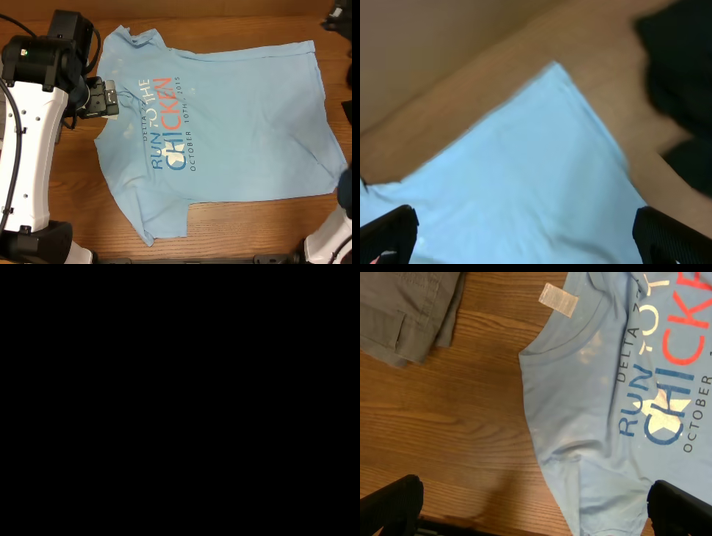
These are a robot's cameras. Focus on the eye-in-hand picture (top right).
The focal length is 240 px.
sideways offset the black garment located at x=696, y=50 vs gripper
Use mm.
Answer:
Approximately 257 mm right.
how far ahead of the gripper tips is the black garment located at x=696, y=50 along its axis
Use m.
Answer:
Roughly 0.305 m.
